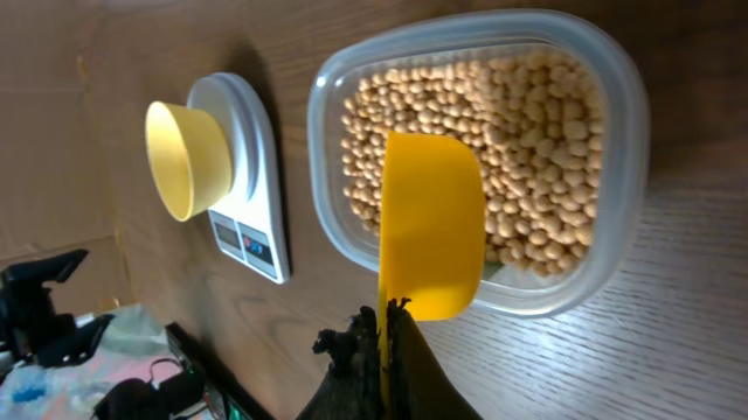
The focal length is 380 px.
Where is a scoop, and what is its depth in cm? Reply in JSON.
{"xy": [433, 240], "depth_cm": 11.2}
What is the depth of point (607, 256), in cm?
13.1
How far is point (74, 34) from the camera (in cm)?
90.1
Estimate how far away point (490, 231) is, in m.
0.18
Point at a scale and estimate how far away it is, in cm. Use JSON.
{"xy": [246, 215], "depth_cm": 41.0}
